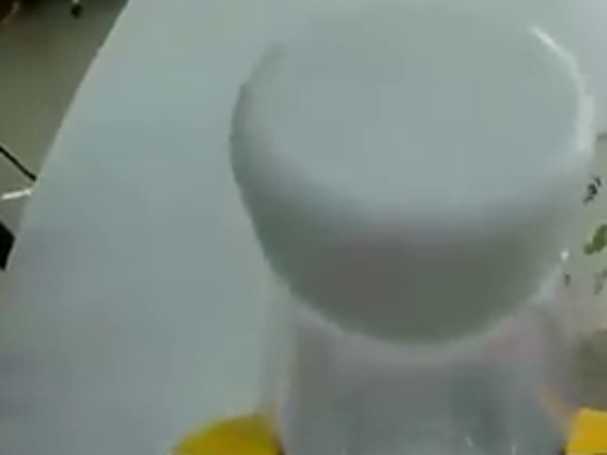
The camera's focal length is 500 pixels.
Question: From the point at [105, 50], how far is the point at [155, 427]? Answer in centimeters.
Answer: Approx. 36.0 centimeters.

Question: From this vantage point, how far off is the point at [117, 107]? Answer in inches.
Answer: Approx. 14.3 inches.

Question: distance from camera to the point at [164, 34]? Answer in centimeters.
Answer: Approx. 42.4 centimeters.

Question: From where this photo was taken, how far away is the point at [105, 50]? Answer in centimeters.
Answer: Approx. 43.3 centimeters.

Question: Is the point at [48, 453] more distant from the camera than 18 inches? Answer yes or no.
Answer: No.

